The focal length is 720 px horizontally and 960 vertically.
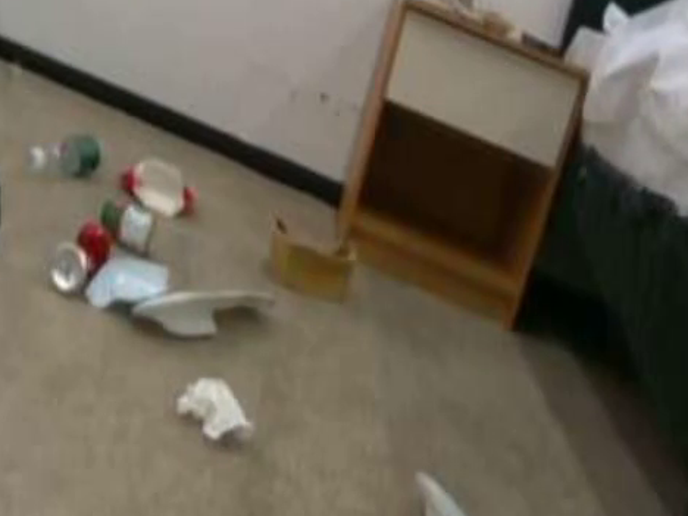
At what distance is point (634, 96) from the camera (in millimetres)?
1295

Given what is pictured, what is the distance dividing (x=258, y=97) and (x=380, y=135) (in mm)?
323

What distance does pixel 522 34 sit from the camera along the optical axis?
1.77 metres

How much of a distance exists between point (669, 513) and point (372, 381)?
0.47 m

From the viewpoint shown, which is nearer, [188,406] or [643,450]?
[188,406]

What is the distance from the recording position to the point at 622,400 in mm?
1518

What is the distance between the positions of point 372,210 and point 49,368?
37.71 inches

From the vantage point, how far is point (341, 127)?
1856 mm

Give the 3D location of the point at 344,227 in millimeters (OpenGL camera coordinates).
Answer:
(-4, 52, -1599)

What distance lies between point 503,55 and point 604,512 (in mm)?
708

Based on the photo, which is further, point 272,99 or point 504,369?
point 272,99

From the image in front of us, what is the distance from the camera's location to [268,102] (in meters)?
1.84

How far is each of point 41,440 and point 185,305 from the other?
0.31 metres

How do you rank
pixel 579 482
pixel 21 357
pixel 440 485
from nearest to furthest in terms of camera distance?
pixel 21 357
pixel 440 485
pixel 579 482

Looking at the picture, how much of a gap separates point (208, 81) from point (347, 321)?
0.76 metres

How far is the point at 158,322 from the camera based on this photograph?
1.03 metres

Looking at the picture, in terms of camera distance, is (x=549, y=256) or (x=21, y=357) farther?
(x=549, y=256)

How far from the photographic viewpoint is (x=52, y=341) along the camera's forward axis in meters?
0.88

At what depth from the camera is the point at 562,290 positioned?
1.80 m

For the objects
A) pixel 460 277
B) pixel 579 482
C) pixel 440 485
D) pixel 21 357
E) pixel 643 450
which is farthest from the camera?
pixel 460 277

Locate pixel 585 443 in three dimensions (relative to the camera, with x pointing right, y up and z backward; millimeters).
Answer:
(397, -231, -1288)

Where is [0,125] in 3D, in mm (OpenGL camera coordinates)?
(-730, 210, -1420)

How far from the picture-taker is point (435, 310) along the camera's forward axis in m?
1.54
